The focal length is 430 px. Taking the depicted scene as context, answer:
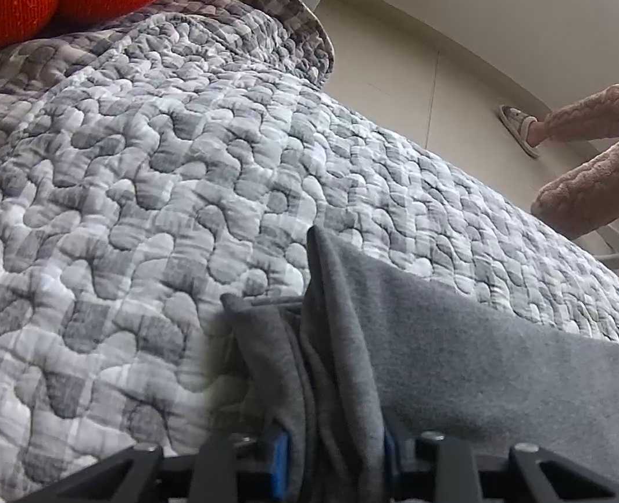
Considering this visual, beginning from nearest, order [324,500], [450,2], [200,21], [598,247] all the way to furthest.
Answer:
[324,500], [200,21], [598,247], [450,2]

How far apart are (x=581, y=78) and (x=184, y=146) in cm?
211.7

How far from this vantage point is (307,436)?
0.131 metres

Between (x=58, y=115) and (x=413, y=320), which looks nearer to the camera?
(x=413, y=320)

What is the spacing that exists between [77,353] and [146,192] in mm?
87

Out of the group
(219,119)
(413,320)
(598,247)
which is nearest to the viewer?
(413,320)

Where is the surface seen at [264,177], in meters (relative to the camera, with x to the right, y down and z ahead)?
(-0.024, -0.040, 0.234)

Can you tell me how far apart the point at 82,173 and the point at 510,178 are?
1.407 metres

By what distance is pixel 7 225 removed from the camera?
16.6 centimetres

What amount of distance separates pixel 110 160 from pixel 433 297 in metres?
0.170

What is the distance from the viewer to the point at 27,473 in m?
0.112

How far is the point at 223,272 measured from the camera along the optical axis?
0.630 feet

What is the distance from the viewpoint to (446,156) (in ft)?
4.056

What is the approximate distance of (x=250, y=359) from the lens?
159 millimetres

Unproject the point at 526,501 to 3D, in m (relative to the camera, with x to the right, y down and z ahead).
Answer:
(0.043, 0.048, 0.068)

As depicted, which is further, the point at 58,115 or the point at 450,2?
the point at 450,2

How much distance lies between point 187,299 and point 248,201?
0.065 meters

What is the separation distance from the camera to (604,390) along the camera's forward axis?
194 millimetres

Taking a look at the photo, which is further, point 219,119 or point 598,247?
point 598,247

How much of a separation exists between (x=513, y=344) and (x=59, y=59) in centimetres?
33.6

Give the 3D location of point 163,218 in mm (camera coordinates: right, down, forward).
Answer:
(-68, -17, 195)

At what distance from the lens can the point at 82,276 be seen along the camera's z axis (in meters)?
0.165

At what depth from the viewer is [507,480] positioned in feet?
0.270
